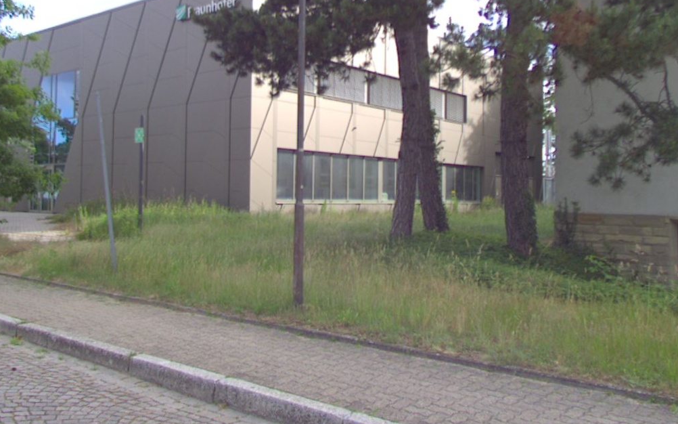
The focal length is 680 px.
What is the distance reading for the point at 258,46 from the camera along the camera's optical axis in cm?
1282

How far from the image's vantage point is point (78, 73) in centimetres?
3361

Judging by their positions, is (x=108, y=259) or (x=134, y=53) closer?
(x=108, y=259)

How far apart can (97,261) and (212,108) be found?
17.7 m

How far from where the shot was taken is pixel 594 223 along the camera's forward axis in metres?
18.2

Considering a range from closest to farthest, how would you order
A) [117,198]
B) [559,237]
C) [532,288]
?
[532,288] < [559,237] < [117,198]

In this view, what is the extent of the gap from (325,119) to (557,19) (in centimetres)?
2076

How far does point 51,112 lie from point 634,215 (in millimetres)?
14471

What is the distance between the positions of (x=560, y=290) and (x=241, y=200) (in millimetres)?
18599

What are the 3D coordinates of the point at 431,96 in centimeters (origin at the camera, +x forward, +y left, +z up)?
(1809, -244, 300)

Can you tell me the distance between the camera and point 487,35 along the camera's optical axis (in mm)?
9435

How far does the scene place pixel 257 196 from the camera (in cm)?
2637

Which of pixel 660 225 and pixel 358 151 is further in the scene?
pixel 358 151

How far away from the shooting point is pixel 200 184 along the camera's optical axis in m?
27.6

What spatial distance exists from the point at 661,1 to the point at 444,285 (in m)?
5.95

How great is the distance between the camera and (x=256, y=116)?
26.2 meters

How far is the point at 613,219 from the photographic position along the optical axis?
17991 mm

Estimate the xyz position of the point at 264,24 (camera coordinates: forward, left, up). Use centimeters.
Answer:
(1129, 126, 311)

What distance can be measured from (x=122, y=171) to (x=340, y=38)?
896 inches

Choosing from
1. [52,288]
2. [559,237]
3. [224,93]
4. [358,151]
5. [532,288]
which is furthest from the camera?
[358,151]

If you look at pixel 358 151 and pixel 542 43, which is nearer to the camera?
pixel 542 43

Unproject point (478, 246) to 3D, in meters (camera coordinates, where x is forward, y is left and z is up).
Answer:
(15.66, -3.14, -0.73)

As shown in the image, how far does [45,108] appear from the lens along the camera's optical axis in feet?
47.6
